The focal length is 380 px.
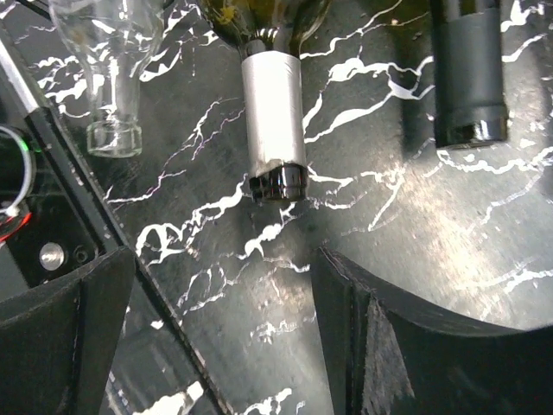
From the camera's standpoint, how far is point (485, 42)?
0.165 metres

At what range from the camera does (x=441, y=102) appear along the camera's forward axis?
0.582 ft

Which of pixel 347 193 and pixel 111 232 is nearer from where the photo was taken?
pixel 347 193

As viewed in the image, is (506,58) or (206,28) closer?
(506,58)

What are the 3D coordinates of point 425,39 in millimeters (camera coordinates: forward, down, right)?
(228, -99, 87)

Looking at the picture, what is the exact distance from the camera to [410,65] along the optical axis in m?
0.229

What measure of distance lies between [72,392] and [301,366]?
0.180 m

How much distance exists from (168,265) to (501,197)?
0.211m

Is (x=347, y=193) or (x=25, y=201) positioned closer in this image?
(x=347, y=193)

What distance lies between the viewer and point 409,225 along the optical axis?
23.2 cm

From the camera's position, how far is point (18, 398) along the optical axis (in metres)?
0.065

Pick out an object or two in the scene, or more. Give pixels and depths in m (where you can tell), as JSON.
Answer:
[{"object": "clear empty bottle", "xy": [109, 52]}, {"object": "silver-capped wine bottle", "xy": [274, 104], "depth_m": 0.171}]

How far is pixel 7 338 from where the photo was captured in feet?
0.204

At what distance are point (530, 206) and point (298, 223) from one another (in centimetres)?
13.0

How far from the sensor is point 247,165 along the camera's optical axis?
24.6 centimetres

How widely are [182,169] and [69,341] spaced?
17.7 centimetres

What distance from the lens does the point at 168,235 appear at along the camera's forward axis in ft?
0.841

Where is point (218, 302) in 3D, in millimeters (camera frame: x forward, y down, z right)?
(252, 64, -40)
